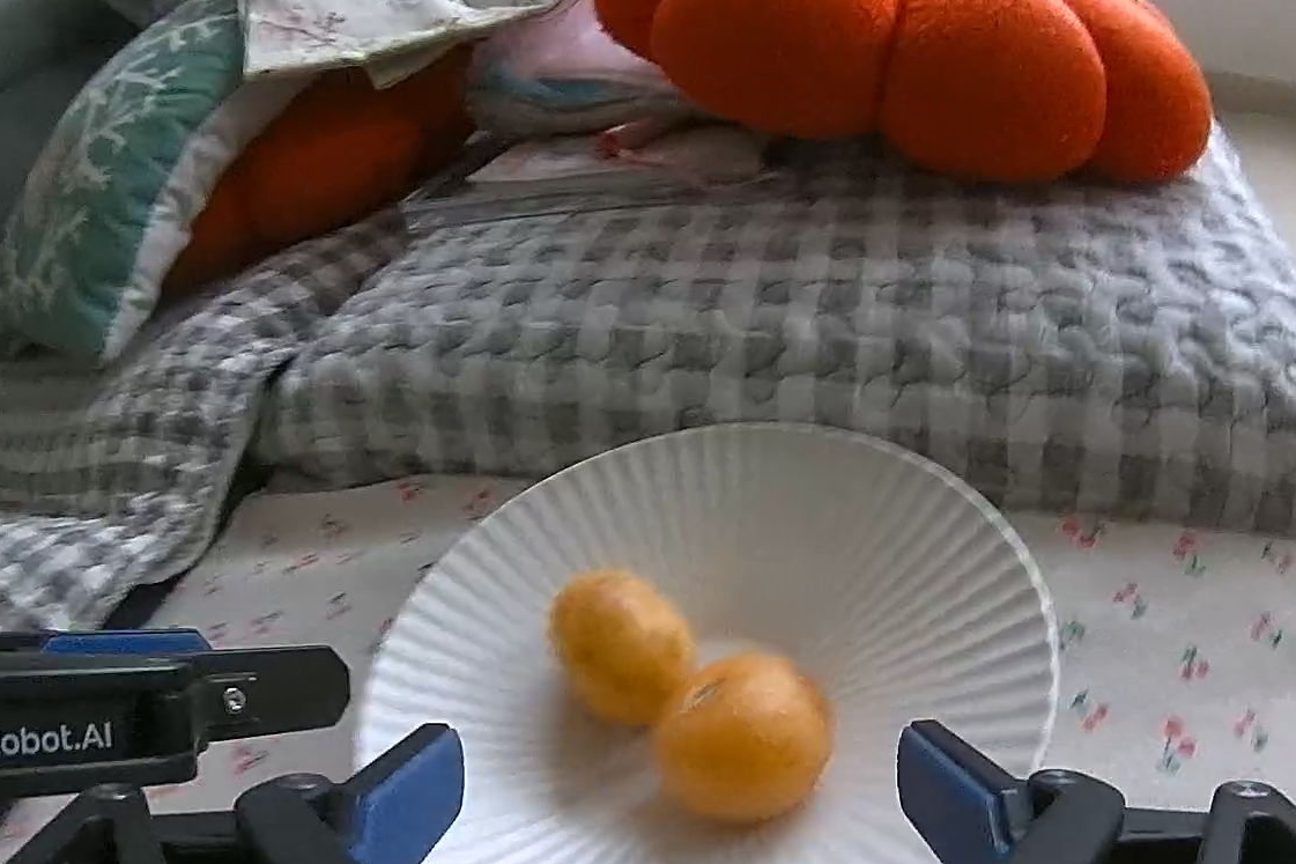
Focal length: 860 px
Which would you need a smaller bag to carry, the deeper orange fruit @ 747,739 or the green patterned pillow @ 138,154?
The deeper orange fruit
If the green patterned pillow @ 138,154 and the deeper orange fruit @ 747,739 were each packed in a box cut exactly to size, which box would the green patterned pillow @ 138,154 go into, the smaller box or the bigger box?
The bigger box
